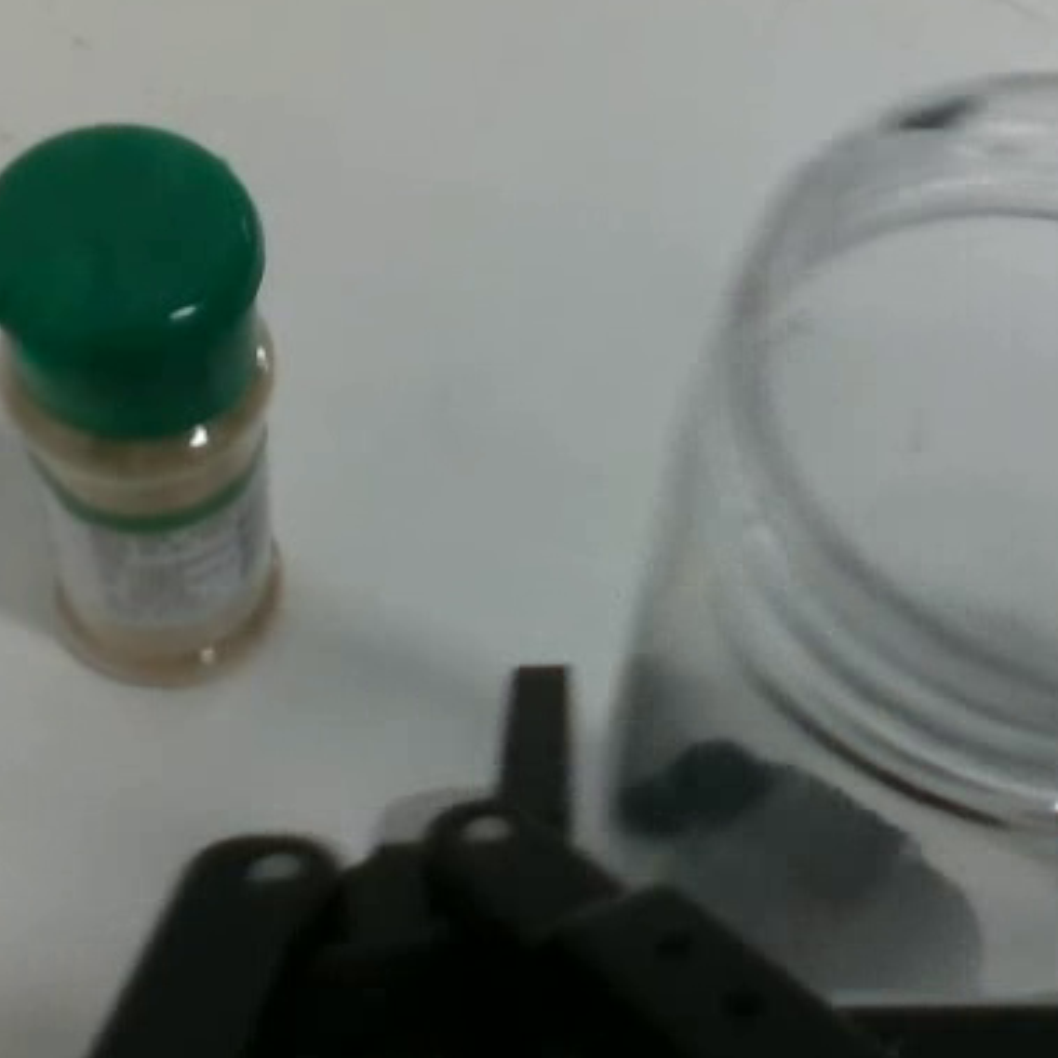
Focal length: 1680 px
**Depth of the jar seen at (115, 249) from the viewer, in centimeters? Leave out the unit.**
21.8

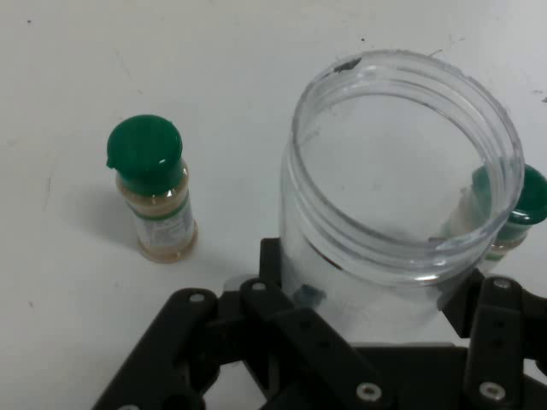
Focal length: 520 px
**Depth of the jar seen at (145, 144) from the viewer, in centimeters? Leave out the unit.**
25.6

